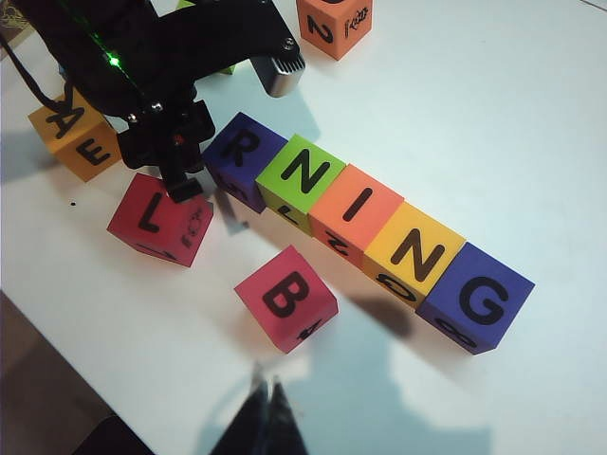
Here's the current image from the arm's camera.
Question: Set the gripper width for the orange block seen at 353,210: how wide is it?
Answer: 4.9 cm

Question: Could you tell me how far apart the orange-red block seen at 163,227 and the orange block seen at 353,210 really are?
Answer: 13.9 cm

